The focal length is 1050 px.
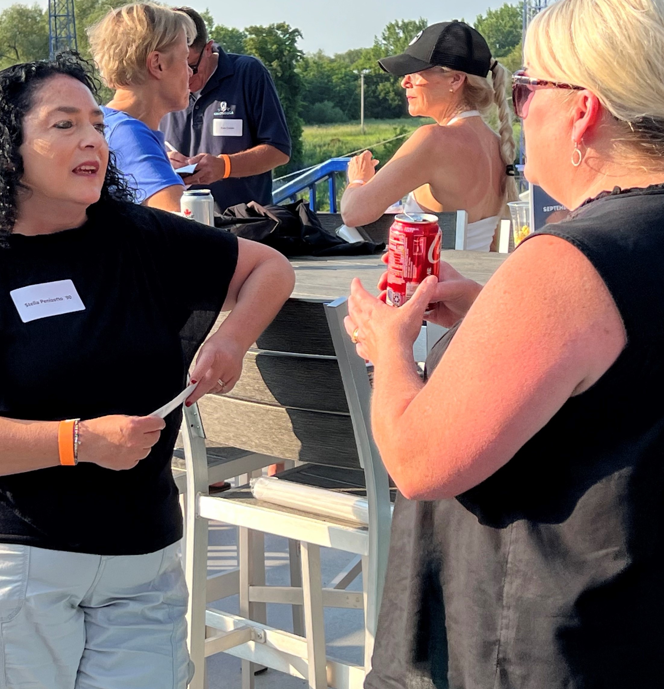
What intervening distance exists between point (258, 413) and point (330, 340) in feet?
0.79

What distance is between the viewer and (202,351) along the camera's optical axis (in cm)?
198

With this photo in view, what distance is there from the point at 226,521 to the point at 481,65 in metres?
2.13

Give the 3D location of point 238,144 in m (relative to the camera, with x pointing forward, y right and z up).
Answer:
(4.61, -0.41, 0.87)

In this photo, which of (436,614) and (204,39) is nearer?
(436,614)

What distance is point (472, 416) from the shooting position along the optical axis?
1.12 metres

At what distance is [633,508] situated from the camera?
1.13 meters

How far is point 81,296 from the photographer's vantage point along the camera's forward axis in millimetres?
1821

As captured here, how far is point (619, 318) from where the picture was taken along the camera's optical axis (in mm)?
1075

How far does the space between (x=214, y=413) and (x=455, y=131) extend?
1824 millimetres

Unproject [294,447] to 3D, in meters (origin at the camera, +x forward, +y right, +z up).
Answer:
(2.06, -0.07, -0.20)

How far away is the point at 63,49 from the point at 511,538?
4.66 feet

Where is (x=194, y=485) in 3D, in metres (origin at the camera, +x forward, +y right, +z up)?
(2.27, -0.30, -0.30)

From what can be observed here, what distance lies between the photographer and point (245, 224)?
2.69 metres

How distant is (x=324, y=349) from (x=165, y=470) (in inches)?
14.5

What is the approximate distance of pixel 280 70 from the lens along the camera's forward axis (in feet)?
171

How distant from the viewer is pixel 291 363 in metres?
2.03

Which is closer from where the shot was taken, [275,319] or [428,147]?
[275,319]

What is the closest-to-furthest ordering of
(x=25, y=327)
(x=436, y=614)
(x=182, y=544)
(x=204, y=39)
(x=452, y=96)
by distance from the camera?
(x=436, y=614) → (x=25, y=327) → (x=182, y=544) → (x=452, y=96) → (x=204, y=39)

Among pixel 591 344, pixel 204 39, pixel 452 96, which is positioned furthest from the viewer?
pixel 204 39

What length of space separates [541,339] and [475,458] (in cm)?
15

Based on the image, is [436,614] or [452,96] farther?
[452,96]

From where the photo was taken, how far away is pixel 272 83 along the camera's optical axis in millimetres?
4629
